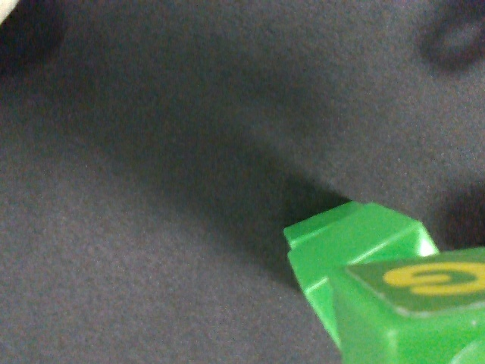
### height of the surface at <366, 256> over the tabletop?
7.8 cm

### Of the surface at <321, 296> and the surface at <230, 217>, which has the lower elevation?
The surface at <230, 217>

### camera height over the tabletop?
18.6 cm

